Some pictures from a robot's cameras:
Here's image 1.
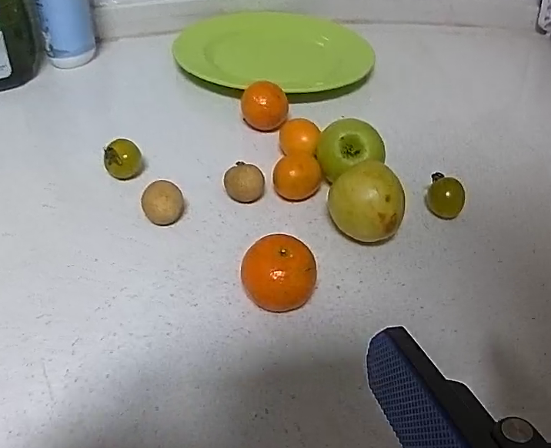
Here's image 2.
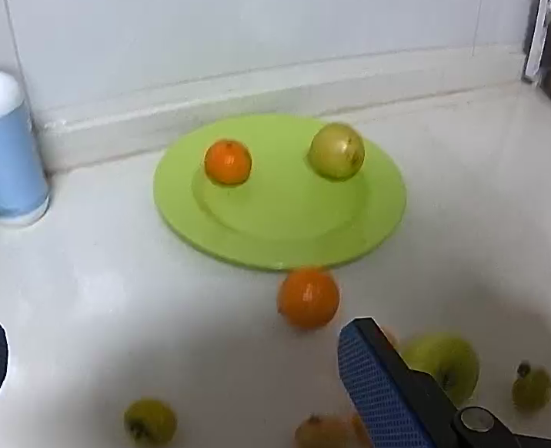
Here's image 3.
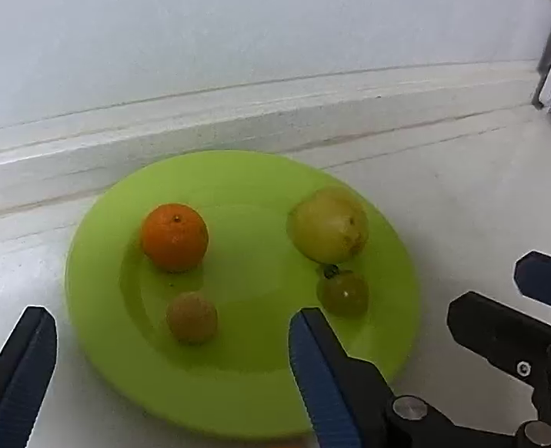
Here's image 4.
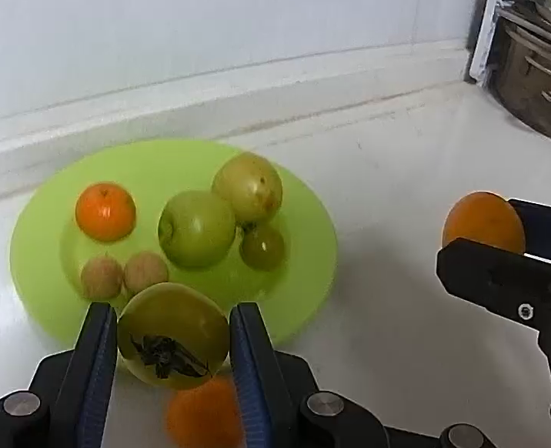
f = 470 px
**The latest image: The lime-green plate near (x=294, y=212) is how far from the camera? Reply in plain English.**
That's 0.346 m.

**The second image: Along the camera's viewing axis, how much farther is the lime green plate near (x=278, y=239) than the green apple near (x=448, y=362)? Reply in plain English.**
About 0.125 m further away.

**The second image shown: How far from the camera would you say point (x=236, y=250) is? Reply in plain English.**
That's 0.348 m.

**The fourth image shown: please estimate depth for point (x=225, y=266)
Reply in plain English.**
0.314 m.

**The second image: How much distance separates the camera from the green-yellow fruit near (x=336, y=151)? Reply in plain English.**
The green-yellow fruit near (x=336, y=151) sits about 0.410 m away.

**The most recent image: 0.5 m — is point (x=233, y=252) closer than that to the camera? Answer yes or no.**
Yes

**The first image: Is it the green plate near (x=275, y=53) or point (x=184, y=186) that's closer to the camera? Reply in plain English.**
Going with point (x=184, y=186).

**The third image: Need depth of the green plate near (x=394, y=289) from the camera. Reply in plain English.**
Its depth is about 0.299 m.

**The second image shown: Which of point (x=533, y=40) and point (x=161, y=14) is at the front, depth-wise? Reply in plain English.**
The nearer one is point (x=161, y=14).

